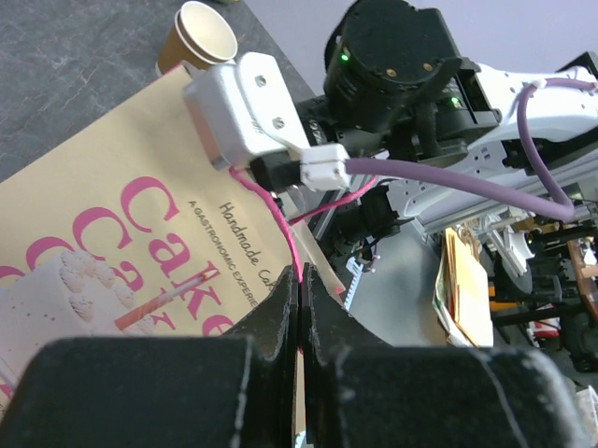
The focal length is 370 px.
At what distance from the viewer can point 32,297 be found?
0.653ft

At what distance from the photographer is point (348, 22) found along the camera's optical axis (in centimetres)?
19.0

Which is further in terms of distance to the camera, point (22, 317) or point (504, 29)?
point (504, 29)

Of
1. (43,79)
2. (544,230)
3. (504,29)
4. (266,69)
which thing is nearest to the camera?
(266,69)

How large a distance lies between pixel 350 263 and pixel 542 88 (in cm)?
45.7

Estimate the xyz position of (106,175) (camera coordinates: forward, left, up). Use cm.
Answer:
(19.5, 10.6, 2.6)

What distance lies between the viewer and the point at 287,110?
17.1 centimetres

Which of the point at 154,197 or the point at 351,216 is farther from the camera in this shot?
the point at 351,216

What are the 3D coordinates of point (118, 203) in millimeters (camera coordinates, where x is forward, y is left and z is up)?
(194, 99, 11)

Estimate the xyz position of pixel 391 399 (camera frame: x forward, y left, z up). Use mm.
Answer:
(30, -7, -14)

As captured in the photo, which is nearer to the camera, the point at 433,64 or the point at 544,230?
the point at 433,64

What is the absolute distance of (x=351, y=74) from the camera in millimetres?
196

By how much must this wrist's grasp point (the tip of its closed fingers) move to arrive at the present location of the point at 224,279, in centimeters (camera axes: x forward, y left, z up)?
(5.3, 4.2, -1.1)

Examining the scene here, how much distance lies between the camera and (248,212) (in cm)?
20.6

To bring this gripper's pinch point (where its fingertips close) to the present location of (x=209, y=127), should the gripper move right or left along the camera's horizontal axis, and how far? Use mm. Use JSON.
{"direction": "left", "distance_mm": 39}

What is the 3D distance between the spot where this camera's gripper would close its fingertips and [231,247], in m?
0.07

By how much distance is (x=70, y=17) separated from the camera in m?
0.47

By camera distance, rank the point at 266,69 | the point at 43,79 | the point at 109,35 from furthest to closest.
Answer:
the point at 109,35 > the point at 43,79 > the point at 266,69

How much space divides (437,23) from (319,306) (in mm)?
181

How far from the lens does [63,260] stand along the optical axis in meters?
0.20

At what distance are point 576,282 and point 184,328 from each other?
3927 mm

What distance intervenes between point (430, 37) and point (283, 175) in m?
0.12

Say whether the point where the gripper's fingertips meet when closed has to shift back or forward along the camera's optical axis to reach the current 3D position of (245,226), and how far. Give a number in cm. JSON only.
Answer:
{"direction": "forward", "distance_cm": 5.5}

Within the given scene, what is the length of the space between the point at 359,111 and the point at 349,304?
50.6 cm

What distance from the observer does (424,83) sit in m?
0.19

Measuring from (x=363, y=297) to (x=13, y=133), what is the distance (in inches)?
23.13

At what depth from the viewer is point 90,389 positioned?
3.1cm
